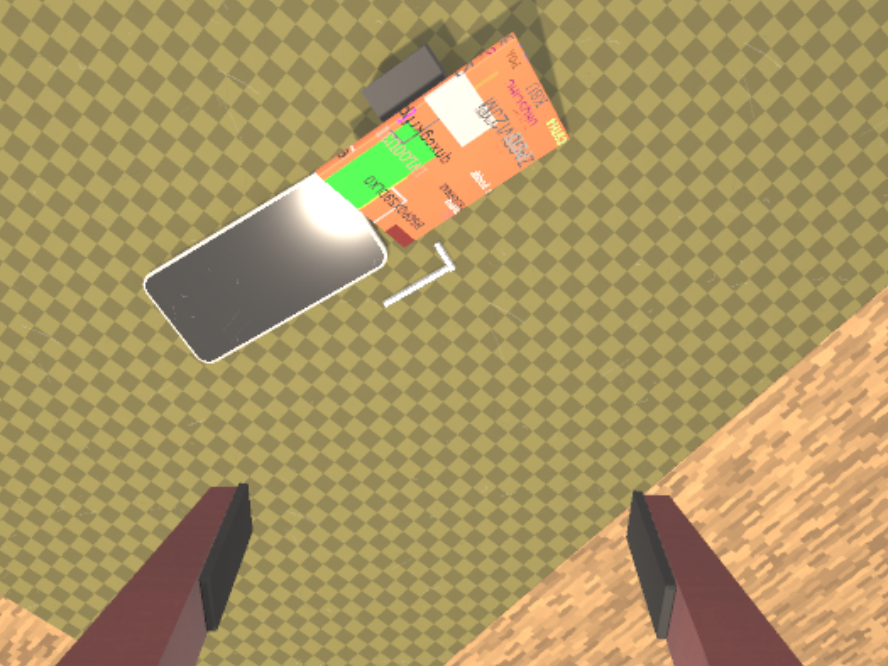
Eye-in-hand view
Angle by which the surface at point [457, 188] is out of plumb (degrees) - 47°
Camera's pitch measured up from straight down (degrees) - 23°
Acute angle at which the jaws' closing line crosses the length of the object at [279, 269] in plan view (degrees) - 32°
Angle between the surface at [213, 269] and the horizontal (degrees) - 0°
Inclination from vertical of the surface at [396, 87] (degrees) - 90°
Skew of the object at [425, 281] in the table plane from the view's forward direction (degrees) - 57°
